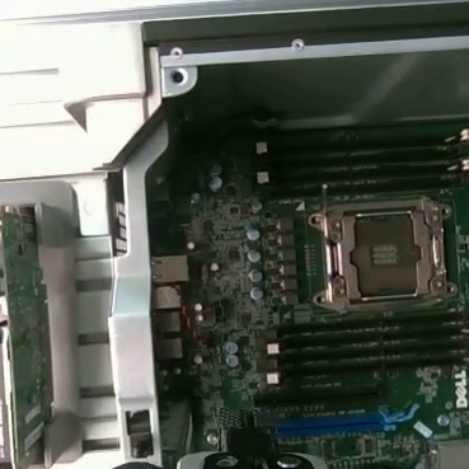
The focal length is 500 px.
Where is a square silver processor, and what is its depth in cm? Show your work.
Location: (385, 253)
Endpoints: (325, 259), (444, 250)
Size in pixels = √((444 − 325)² + (259 − 250)²) = 119 px
Real size ≈ 8.5 cm
Depth = focal length × real size ÷ size in pixels = 500 × 8.5 ÷ 119 = 35.7 cm
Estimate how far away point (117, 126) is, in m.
0.206
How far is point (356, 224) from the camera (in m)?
0.352
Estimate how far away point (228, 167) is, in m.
0.353
